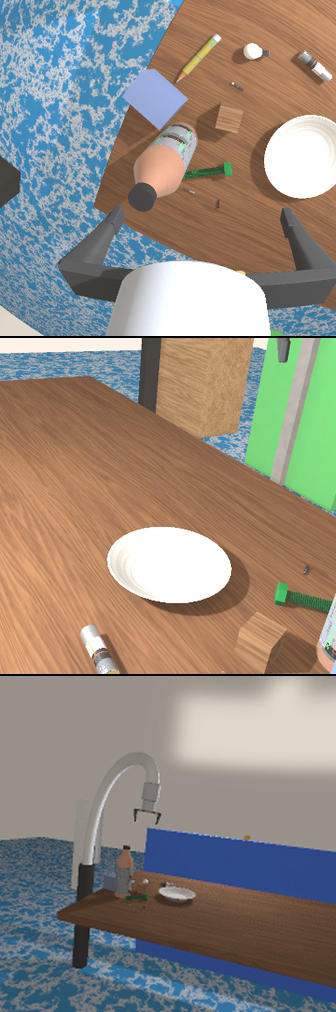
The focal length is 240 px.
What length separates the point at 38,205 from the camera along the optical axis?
5.135 ft

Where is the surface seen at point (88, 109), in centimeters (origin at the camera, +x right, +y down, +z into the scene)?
(-40.5, -28.4, 115.9)

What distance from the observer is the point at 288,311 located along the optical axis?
1.460 m

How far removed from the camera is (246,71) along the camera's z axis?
0.368m

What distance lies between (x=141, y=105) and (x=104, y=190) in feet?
0.808

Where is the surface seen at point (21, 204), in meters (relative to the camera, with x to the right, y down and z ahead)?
(-1.128, 0.262, 1.624)

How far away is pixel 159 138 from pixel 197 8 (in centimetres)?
22.7

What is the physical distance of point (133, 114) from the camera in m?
0.452

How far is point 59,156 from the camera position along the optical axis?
132.8 centimetres

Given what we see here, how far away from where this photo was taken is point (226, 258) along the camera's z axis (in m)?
0.547

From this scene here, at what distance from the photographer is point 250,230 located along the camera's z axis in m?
0.496

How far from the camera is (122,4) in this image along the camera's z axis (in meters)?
0.906

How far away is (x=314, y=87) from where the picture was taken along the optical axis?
34.4 cm

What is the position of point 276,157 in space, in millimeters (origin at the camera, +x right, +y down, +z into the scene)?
(194, -20, 406)
